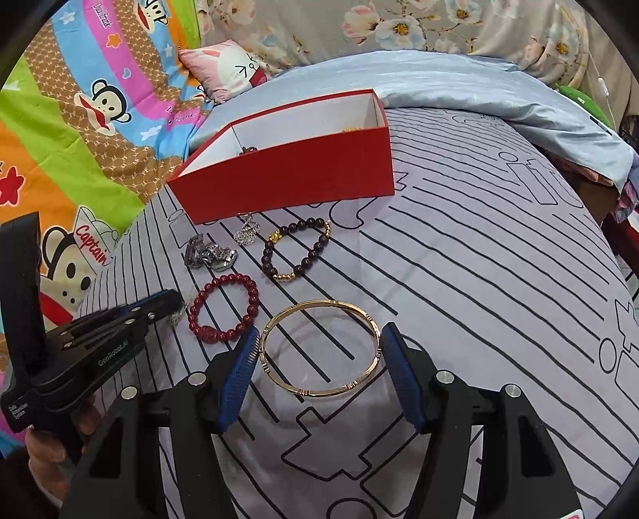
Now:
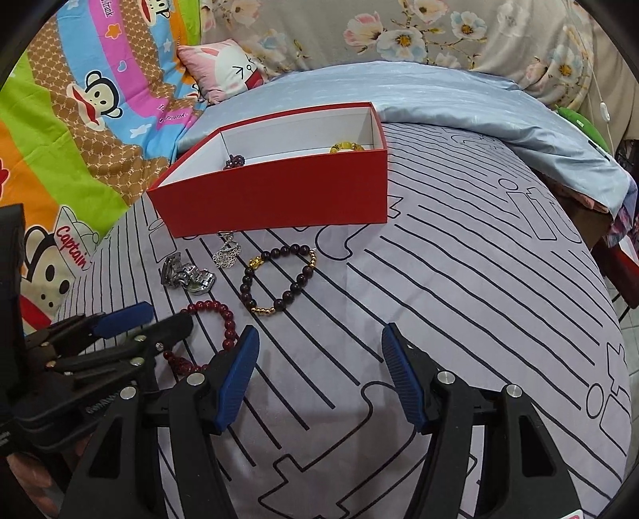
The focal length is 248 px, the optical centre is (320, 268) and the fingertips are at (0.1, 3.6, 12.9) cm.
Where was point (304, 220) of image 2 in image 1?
[317, 197]
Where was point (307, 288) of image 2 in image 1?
[323, 255]
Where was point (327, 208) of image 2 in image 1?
[338, 185]
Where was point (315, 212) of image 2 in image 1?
[326, 189]
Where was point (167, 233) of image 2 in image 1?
[187, 221]
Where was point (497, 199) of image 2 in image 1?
[498, 170]
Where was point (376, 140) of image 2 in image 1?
[379, 122]
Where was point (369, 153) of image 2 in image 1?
[371, 131]
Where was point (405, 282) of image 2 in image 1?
[414, 244]
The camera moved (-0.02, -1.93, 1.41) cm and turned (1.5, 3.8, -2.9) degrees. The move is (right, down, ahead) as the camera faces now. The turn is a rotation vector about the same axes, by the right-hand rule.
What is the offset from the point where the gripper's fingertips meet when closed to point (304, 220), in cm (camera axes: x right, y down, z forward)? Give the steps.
Match in image 1: (317, 197)
Lens distortion: too large to triangulate
Depth by eye ≈ 20.8 cm
Right of the camera = (x - centre x) × depth / focal length = (304 - 320) × 20.8 / 248 = -1.3 cm
Down from the camera = (y - centre y) × depth / focal length = (220 - 268) × 20.8 / 248 = -4.0 cm
From the fingertips = (right, down, depth) - fingertips = (-1.3, -4.0, 20.8) - (0.1, 3.6, 12.9) = (-1.4, -7.6, 7.9) cm
Would the fingertips close on that exact spot? no
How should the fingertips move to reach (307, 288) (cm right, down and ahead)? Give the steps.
Match in image 1: (323, 255)
Lens distortion: small
With the camera's turn undone = (323, 255) rotated by (-1.5, -3.8, 2.9) degrees = (307, 261)
Parallax in y = 261 - 288 = -27 px
Pixels from centre = 261 - 268 = -7 px
Depth = (focal length × move down - pixels from centre × move ahead) / parallax = (248 × (-1.93) - (-7) × 1.41) / (-27) = (-478.64 - (-9.87)) / (-27) = -468.77 / (-27) = 17.4 cm
Right of the camera = (x - centre x) × depth / focal length = (307 - 320) × 17.4 / 248 = -0.9 cm
Down from the camera = (y - centre y) × depth / focal length = (288 - 268) × 17.4 / 248 = 1.4 cm
From the fingertips = (right, down, depth) - fingertips = (-0.9, 1.4, 17.4) - (0.1, 3.6, 12.9) = (-1.0, -2.2, 4.5) cm
Would the fingertips close on that exact spot? no
